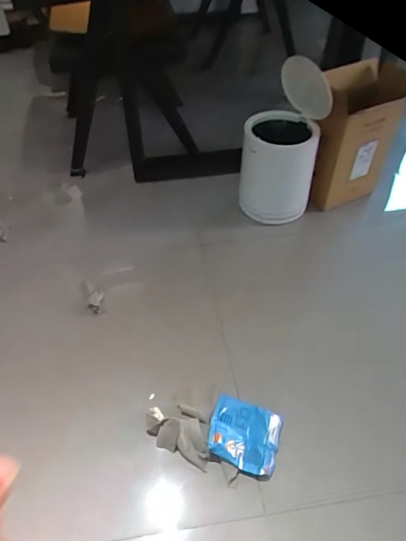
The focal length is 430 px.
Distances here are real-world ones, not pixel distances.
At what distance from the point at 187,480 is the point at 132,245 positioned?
944 millimetres

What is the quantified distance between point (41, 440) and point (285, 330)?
0.887m

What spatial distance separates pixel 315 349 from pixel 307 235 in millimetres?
413

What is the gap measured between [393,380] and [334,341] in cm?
23.2

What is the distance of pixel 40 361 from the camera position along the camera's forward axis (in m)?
1.193

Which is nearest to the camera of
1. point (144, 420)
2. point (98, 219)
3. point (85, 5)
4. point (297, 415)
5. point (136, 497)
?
point (136, 497)

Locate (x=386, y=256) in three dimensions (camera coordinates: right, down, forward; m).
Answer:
(0.638, -0.048, 1.493)

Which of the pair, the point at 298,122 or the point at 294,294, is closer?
the point at 298,122

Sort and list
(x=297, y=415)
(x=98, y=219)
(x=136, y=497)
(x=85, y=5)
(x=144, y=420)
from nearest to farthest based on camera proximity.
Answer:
1. (x=136, y=497)
2. (x=144, y=420)
3. (x=85, y=5)
4. (x=297, y=415)
5. (x=98, y=219)

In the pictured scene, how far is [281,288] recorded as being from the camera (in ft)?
5.005

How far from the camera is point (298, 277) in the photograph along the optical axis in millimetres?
1515

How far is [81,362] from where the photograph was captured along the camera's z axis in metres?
1.141

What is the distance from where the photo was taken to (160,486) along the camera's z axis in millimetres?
892

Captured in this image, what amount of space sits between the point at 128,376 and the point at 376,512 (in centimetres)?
61.7

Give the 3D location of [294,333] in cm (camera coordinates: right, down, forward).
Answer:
(32.8, 22.8, 154.6)

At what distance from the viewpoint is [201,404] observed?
100.8 centimetres

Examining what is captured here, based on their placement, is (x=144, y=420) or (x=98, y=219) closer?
(x=144, y=420)

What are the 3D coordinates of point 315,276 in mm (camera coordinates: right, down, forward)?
(396, 23, 1516)

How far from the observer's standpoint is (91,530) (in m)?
0.840

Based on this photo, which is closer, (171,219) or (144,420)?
(144,420)

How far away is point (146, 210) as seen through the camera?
61.34 inches

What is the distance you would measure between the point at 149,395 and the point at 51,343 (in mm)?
365

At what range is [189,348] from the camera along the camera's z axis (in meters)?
1.533
